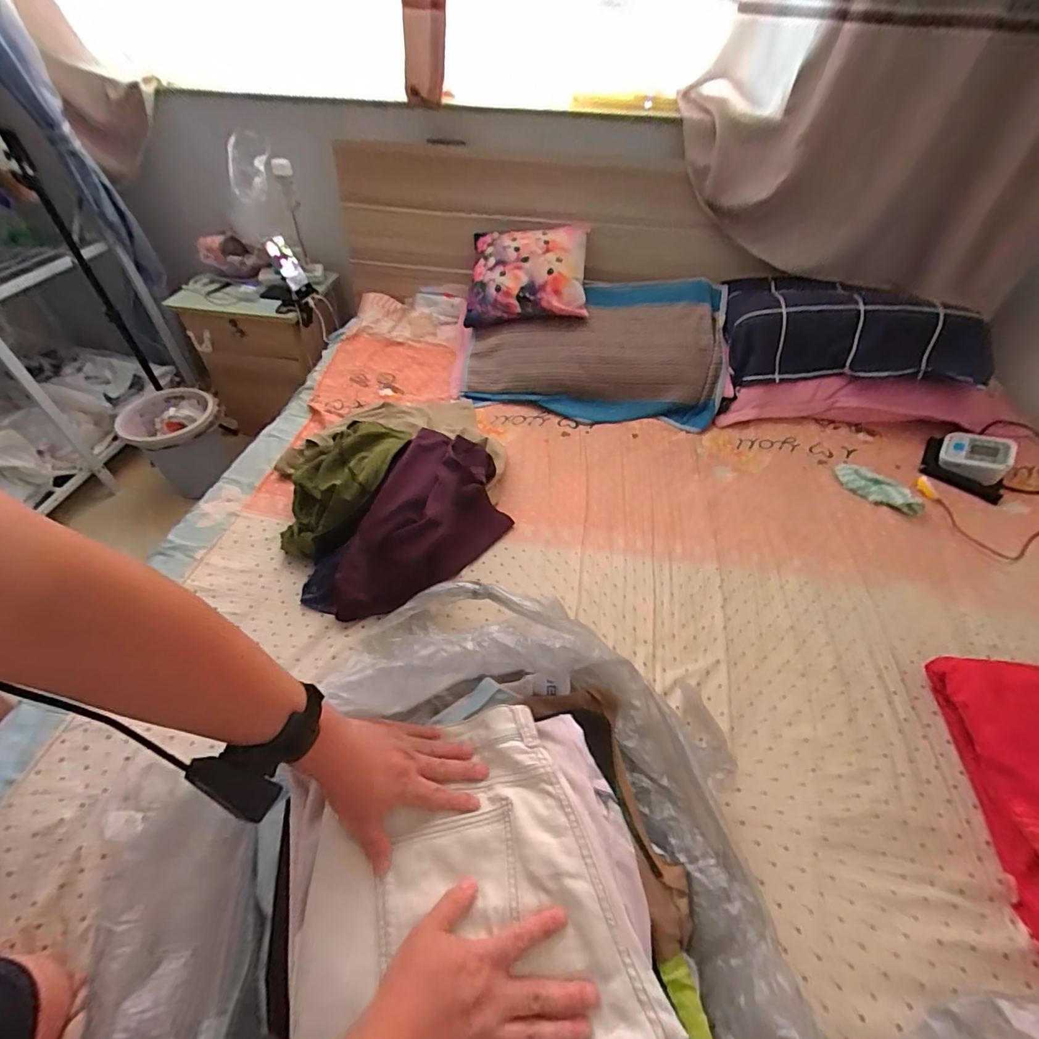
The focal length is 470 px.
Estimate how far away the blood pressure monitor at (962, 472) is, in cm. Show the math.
Edge pixels: (925, 445), (1008, 474)
Real size ≈ 19.6 cm
Apparent size = √((1008 − 925)² + (474 − 445)²) = 88 px
Distance = focal length × real size ÷ apparent size = 470 × 19.6 ÷ 88 = 104.7 cm
